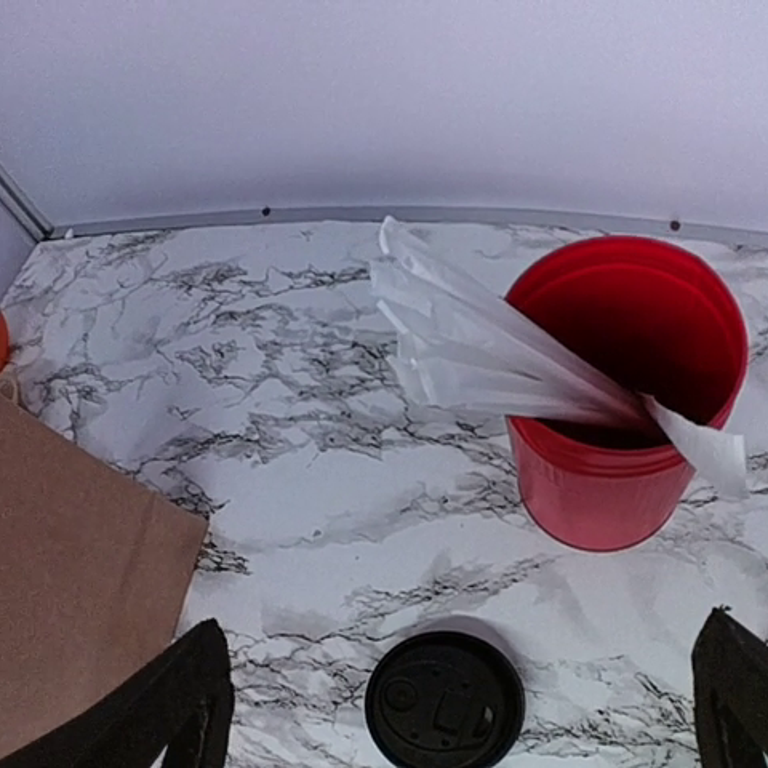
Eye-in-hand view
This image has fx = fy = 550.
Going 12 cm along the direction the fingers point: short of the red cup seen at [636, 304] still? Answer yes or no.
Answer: yes
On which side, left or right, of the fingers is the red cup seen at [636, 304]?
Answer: right
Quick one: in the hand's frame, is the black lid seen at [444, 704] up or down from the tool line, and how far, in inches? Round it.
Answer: down: 7 in
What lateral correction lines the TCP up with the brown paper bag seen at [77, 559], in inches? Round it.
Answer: left: 8 in
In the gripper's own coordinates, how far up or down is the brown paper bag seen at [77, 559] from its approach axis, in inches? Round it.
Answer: down: 4 in
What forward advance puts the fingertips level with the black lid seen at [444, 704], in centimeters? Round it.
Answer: around 10 cm
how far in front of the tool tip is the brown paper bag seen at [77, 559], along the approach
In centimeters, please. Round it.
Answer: around 12 cm
